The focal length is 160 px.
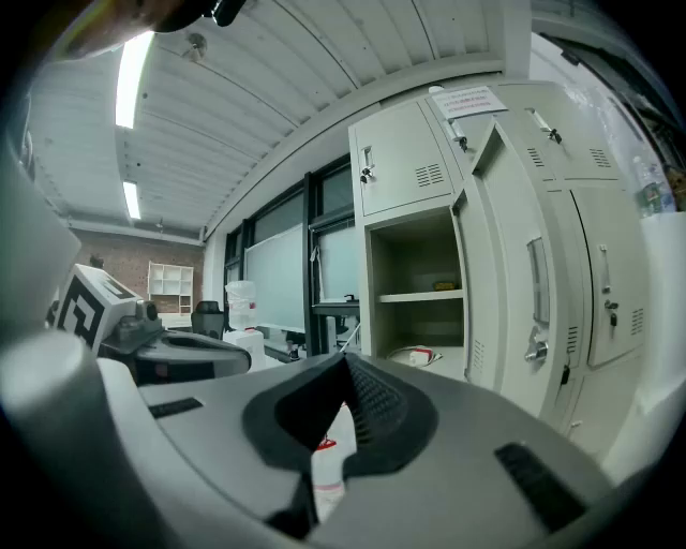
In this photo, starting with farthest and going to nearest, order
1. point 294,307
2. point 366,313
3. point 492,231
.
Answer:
point 294,307
point 366,313
point 492,231

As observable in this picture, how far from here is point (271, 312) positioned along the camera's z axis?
80.84 inches

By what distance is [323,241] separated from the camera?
163.1 centimetres

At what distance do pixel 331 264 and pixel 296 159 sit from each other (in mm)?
1305

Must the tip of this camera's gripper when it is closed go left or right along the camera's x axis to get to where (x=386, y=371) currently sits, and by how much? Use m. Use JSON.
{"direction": "right", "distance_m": 0.029}

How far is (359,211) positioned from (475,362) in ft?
1.672

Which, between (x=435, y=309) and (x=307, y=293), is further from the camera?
(x=307, y=293)

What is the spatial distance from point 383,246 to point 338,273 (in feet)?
2.935

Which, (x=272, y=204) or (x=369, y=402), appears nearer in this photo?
(x=369, y=402)

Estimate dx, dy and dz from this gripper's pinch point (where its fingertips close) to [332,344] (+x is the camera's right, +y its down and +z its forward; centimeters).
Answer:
(-12.1, 69.9, 153.7)

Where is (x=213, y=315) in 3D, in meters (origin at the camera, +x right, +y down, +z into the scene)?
(-1.821, 0.576, 1.856)

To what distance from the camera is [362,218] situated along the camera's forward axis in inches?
18.95

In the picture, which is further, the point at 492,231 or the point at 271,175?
the point at 271,175

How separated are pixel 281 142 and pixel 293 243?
4.334ft

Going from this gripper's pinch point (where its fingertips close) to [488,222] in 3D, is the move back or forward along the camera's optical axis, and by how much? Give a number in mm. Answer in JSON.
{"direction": "forward", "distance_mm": 92}

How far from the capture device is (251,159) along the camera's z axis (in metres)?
1.775

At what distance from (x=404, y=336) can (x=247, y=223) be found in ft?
10.689

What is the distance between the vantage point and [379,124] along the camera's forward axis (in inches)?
18.48

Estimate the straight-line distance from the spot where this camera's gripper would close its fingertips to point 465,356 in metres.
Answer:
0.369

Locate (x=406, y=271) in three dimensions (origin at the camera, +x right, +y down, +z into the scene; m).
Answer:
(0.318, -0.013, 0.798)

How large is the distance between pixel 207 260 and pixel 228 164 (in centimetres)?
266.4

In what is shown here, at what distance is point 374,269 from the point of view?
0.495 m

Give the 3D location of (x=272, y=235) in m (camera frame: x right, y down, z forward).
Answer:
(-1.088, -0.591, 2.293)

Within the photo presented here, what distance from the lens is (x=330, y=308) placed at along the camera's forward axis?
1433 mm

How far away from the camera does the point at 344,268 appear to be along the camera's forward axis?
1.466 m

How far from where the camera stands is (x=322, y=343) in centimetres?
160.3

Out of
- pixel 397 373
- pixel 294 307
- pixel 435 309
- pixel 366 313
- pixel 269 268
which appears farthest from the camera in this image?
pixel 269 268
